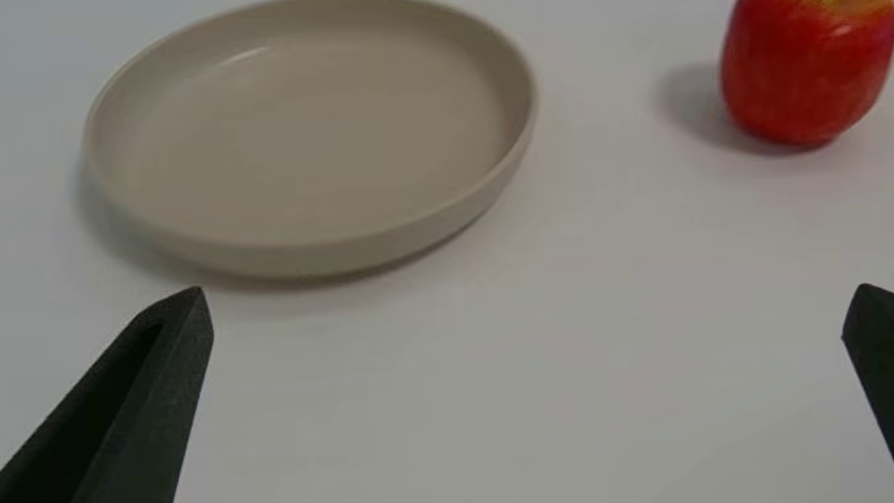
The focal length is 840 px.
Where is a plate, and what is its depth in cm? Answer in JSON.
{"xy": [309, 132], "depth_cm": 42.6}
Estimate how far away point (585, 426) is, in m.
0.30
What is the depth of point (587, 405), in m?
0.31
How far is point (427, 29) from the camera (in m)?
0.46
